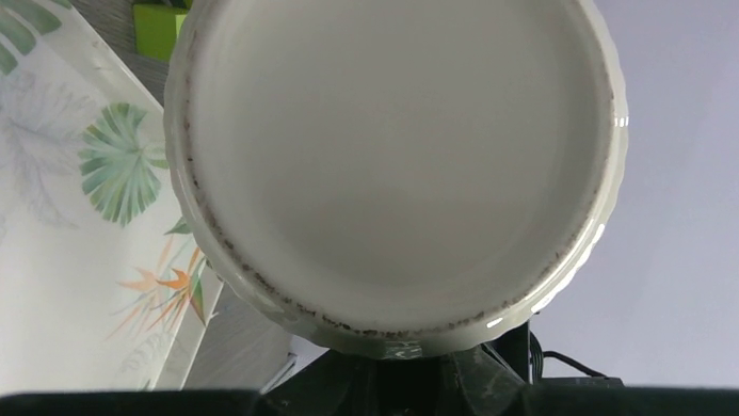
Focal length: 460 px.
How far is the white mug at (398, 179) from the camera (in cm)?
7.8
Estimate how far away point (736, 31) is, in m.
0.622
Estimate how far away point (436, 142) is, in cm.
7.8
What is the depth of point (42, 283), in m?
0.217
